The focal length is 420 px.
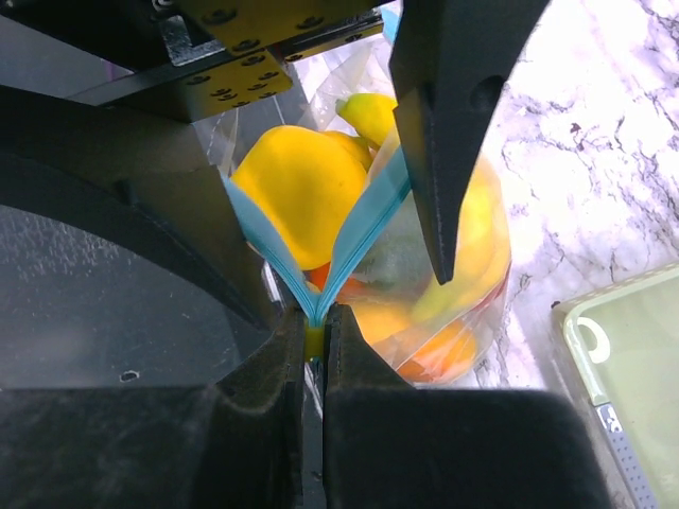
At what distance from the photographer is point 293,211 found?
218mm

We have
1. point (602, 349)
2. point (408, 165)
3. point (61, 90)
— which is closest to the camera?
point (408, 165)

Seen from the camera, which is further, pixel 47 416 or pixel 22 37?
pixel 22 37

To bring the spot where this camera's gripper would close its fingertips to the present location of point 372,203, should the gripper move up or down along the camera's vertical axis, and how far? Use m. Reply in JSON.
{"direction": "up", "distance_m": 0.039}

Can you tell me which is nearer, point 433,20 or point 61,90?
point 433,20

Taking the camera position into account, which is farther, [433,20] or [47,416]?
[433,20]

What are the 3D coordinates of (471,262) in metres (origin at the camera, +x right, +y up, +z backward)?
(0.072, -0.003, -0.232)

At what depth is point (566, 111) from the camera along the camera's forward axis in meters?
0.354

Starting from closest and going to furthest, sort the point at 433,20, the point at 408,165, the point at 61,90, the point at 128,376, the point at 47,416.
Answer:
the point at 47,416 → the point at 433,20 → the point at 408,165 → the point at 128,376 → the point at 61,90

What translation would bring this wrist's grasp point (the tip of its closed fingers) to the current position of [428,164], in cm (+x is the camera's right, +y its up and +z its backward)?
(2.7, 4.2, 4.6)

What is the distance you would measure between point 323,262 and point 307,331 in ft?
0.358

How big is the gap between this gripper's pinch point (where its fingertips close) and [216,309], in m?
0.308

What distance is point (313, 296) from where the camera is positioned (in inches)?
5.21

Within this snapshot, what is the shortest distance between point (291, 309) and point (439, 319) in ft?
0.401

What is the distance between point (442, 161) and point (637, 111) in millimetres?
341

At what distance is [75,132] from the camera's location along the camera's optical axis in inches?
3.21

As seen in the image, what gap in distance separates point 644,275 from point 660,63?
181 millimetres

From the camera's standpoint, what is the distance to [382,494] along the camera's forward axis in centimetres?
2.8

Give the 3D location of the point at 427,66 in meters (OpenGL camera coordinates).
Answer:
(0.016, 0.037, -0.081)

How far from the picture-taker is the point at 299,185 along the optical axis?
0.706ft

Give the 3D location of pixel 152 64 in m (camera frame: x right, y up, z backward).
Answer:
(-0.048, 0.048, -0.103)

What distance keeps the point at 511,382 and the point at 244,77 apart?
339 millimetres

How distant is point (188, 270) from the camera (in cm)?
11.7

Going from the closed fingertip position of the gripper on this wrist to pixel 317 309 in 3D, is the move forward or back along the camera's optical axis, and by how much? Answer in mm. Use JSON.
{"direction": "back", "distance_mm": 21}

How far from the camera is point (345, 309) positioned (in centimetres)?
13.3

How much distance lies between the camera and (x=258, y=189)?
0.730 feet

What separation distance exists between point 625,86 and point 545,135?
0.238 ft
